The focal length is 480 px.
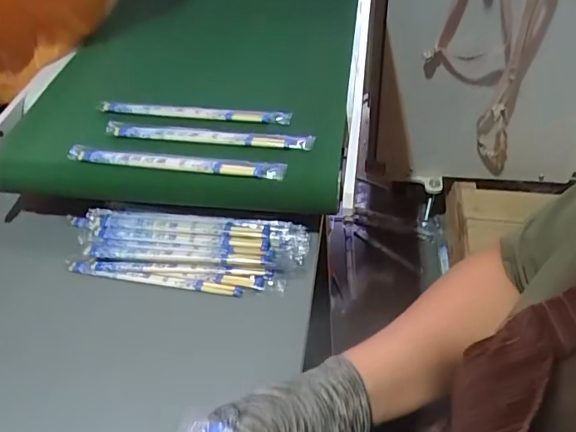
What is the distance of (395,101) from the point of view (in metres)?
1.128

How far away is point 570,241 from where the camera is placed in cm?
29.6

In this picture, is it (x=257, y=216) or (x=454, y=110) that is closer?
(x=257, y=216)

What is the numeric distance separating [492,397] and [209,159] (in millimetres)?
325

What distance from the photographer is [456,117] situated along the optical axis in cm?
116.7

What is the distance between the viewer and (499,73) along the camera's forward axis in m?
0.918

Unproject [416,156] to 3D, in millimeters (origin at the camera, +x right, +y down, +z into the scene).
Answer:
(334, -154, 1231)

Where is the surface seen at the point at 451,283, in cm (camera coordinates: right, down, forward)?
(13.6, 5.6, 39.5)

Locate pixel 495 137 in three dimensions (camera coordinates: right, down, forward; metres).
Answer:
(0.442, -0.167, 1.011)

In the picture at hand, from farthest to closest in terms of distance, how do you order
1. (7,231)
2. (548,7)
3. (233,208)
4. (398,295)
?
(398,295)
(548,7)
(7,231)
(233,208)

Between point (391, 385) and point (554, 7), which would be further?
point (554, 7)

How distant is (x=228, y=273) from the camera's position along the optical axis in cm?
48.0

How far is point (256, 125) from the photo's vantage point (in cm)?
51.0

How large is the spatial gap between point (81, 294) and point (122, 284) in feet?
0.147

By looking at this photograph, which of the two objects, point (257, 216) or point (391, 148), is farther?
point (391, 148)

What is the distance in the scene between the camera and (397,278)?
1101mm

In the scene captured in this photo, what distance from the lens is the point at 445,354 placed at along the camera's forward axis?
13.55 inches

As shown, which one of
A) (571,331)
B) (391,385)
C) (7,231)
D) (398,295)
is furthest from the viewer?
(398,295)

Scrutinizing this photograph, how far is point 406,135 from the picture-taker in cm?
119.6

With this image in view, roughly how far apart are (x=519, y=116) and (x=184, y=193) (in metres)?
0.780

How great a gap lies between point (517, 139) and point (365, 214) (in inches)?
15.35

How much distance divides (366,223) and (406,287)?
0.211 metres

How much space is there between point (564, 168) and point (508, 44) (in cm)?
38.3
